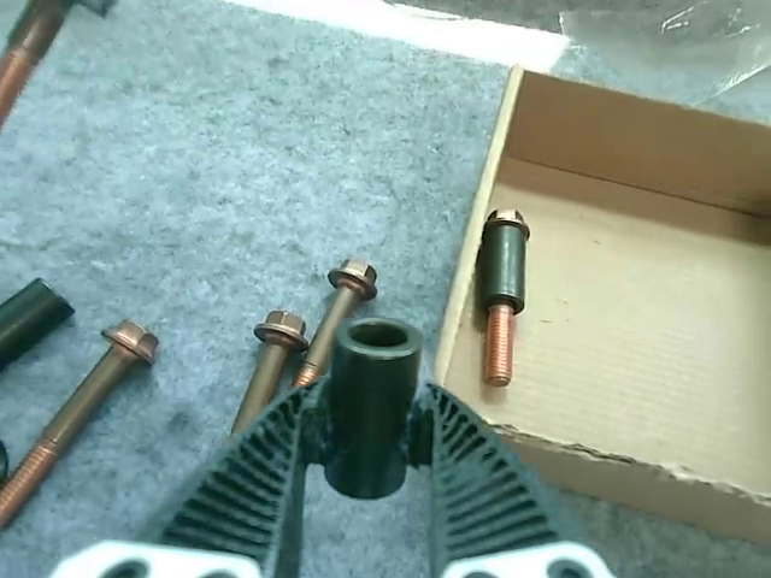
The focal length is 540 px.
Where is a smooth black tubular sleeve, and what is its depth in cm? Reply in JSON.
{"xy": [370, 385], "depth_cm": 10.3}
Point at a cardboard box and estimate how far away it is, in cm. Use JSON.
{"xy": [635, 402], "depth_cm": 20.6}
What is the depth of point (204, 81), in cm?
28.5
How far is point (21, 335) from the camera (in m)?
0.19
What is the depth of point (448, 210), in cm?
25.1
